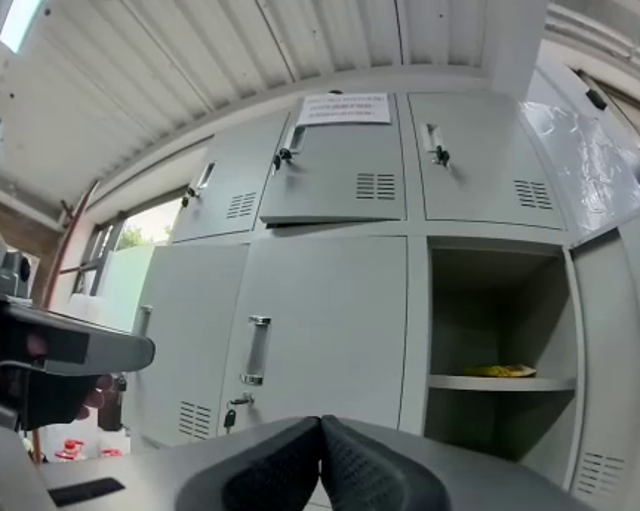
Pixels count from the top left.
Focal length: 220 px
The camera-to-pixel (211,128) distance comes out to 169 cm.
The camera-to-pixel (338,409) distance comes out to 26 cm.
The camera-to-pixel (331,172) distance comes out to 44 cm.
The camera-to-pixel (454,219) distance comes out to 34 cm.
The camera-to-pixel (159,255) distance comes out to 47 cm.
